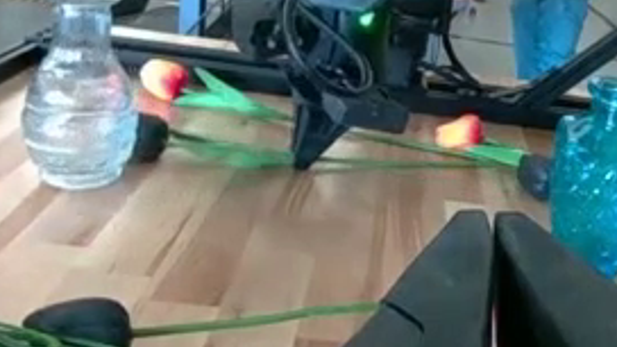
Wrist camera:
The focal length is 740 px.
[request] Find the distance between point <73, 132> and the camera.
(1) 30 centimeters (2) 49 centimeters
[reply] (2)
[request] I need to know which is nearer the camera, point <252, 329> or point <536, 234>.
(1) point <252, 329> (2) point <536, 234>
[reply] (2)
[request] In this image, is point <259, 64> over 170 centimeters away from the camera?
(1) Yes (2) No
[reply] (2)
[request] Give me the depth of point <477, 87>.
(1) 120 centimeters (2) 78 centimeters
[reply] (2)
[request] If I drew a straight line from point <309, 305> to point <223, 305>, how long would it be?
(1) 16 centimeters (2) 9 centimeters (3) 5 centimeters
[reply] (3)
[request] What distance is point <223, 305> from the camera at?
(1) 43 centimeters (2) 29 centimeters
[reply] (1)
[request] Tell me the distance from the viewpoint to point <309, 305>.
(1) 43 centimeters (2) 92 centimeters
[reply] (1)
